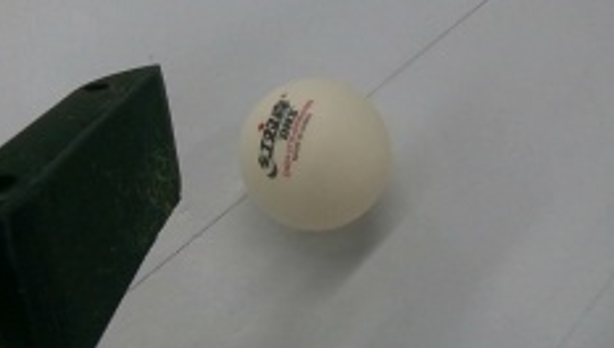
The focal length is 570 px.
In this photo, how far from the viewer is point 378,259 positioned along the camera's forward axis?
0.160 meters

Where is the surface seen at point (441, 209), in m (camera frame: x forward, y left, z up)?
(0.165, -0.040, -0.010)

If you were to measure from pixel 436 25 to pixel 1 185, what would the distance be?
0.520 ft

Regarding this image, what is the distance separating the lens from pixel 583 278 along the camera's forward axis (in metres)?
0.154

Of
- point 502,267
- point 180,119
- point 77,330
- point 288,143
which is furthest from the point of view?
point 180,119

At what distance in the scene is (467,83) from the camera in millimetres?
185

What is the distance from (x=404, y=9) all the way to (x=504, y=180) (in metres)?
0.073

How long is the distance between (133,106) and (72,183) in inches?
0.71

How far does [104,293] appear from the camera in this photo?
8.1 cm

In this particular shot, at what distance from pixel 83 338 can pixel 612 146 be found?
16.1 cm

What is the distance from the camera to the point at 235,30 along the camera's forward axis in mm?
196

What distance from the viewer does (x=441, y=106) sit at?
181 mm

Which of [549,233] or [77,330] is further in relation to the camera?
[549,233]

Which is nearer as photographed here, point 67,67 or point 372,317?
point 372,317

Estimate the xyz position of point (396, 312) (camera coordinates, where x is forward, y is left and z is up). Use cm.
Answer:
(15.3, -2.4, -3.7)

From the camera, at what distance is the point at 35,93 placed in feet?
0.617

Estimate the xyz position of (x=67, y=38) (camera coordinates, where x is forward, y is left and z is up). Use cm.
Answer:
(19.7, 7.7, 4.5)

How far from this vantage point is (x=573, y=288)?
0.502 feet

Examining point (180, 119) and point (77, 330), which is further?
point (180, 119)

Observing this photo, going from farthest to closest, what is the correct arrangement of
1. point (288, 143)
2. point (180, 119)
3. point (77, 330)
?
point (180, 119) → point (288, 143) → point (77, 330)

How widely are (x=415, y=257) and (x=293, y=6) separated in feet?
0.322

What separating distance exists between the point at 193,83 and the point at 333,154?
7.1 cm

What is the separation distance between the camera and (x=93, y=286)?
0.078m
